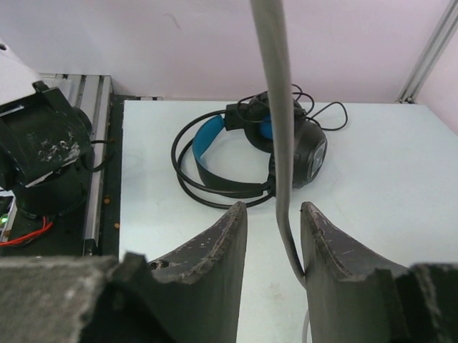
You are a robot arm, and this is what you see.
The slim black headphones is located 34.8 cm from the end effector's fingertips.
